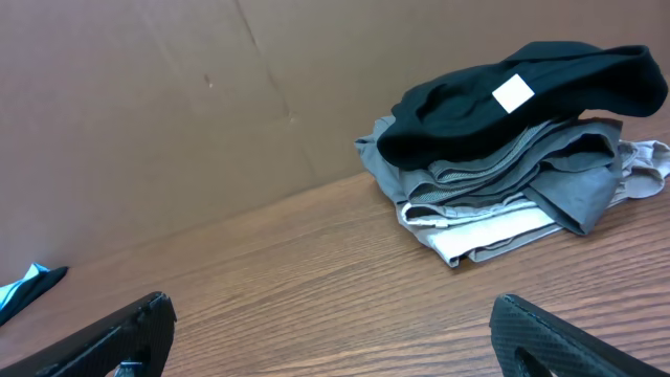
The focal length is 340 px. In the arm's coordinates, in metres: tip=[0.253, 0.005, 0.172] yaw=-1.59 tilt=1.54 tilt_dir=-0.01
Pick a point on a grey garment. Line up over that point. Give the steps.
Grey garment: at (571, 148)
Where the gripper would land: below the picture
Error right in the picture ≈ 0.196 m
Error up in the picture ≈ 0.229 m
Picture right, in the arm's axes = (cos(yaw), sin(yaw)) = (cos(-1.59), sin(-1.59)) = (-0.019, -1.000)
Picture up, in the arm's axes = (-sin(yaw), cos(yaw)) = (1.000, -0.019)
Move = error right × picture right + error up × picture up = 0.196 × (-0.019, -1.000) + 0.229 × (1.000, -0.019) = (0.225, -0.200) m
New position = tip + move = (0.253, 0.005) + (0.225, -0.200) = (0.478, -0.195) m
Distance to move = √(0.225² + (-0.200)²) = 0.301 m
Already lined up (within 0.02 m)? 0.301 ≥ 0.02, so no
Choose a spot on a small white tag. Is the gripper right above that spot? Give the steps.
Small white tag: at (513, 93)
Where the gripper would land: below the picture
Error right in the picture ≈ 0.157 m
Error up in the picture ≈ 0.243 m
Picture right, in the arm's axes = (cos(yaw), sin(yaw)) = (cos(-1.59), sin(-1.59)) = (-0.019, -1.000)
Picture up, in the arm's axes = (-sin(yaw), cos(yaw)) = (1.000, -0.019)
Move = error right × picture right + error up × picture up = 0.157 × (-0.019, -1.000) + 0.243 × (1.000, -0.019) = (0.240, -0.162) m
New position = tip + move = (0.253, 0.005) + (0.240, -0.162) = (0.493, -0.157) m
Distance to move = √(0.240² + (-0.162)²) = 0.290 m
Lined up (within 0.02 m)? 0.290 ≥ 0.02, so no
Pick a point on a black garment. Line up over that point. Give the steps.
Black garment: at (454, 125)
Where the gripper would land: below the picture
Error right in the picture ≈ 0.102 m
Error up in the picture ≈ 0.248 m
Picture right, in the arm's axes = (cos(yaw), sin(yaw)) = (cos(-1.59), sin(-1.59)) = (-0.019, -1.000)
Picture up, in the arm's axes = (-sin(yaw), cos(yaw)) = (1.000, -0.019)
Move = error right × picture right + error up × picture up = 0.102 × (-0.019, -1.000) + 0.248 × (1.000, -0.019) = (0.246, -0.107) m
New position = tip + move = (0.253, 0.005) + (0.246, -0.107) = (0.499, -0.102) m
Distance to move = √(0.246² + (-0.107)²) = 0.268 m
Already lined up (within 0.02 m)? 0.268 ≥ 0.02, so no
